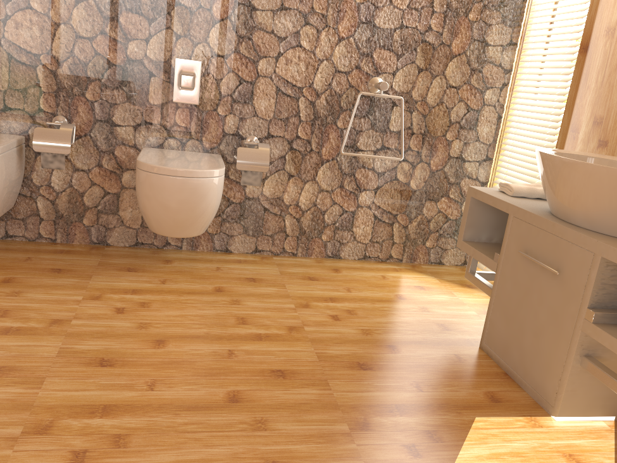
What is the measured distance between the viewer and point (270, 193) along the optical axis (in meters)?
2.84

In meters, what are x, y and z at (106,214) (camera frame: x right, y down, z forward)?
(-0.97, -0.08, 2.70)

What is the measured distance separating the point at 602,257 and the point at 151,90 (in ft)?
6.50

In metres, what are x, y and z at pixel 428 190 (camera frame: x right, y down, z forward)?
(0.64, -0.22, 3.00)

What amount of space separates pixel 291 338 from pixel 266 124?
115 centimetres

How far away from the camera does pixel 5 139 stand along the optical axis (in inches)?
92.9

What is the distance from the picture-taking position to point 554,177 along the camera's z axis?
1.79m

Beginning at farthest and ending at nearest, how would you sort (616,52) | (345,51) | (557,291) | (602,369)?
(345,51) → (616,52) → (557,291) → (602,369)

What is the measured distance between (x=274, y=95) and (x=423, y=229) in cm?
108

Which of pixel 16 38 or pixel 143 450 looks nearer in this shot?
pixel 143 450

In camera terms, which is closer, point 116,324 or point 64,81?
point 116,324

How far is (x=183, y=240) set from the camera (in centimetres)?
281

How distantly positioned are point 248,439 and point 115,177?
1.64 m

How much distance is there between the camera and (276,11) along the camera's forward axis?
2.60 m

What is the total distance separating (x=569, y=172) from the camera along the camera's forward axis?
67.3 inches

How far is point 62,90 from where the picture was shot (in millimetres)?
2507

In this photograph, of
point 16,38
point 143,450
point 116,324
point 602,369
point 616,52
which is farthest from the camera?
point 16,38

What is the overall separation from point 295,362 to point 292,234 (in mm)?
1133

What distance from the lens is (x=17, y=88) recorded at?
8.10ft

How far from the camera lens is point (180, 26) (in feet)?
8.31

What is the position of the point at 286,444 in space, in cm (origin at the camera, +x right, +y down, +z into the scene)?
(-6, 55, 144)

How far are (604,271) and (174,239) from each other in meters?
1.93

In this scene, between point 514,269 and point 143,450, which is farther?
point 514,269
